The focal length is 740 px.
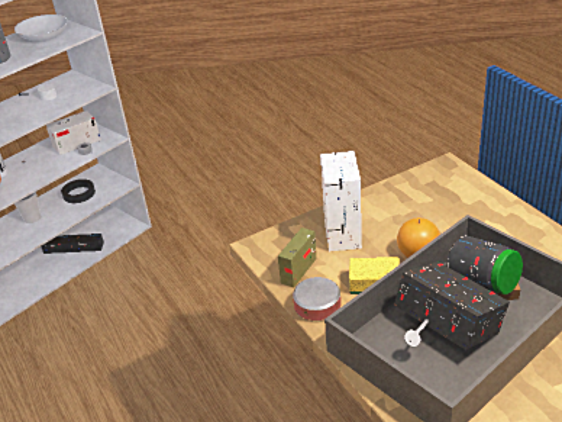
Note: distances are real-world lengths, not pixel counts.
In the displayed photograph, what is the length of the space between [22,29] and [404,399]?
1617mm

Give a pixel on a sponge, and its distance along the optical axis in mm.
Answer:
(368, 271), 1335 mm

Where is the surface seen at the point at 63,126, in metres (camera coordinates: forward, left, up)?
(2.304, 0.664, 0.256)

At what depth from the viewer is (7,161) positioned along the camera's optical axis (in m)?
2.319

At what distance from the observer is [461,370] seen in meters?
1.179

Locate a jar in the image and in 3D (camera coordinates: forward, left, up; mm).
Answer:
(487,264), at (1235, -349, -91)

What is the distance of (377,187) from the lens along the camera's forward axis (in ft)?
5.287

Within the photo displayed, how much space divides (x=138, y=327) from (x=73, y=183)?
57.5 cm

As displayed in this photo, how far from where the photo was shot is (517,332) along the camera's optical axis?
4.045ft

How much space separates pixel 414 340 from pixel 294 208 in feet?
4.752

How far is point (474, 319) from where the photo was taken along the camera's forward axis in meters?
1.148

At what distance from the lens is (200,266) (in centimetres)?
240.0

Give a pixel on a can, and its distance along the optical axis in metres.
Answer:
(316,298), 1.299 metres

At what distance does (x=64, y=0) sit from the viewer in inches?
87.36

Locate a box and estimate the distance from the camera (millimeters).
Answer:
(451,305), 1176 millimeters

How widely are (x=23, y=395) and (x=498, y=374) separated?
4.601 feet

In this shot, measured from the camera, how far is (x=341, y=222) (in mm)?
1410

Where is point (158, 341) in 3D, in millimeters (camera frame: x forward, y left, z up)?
(2145, 352, -377)
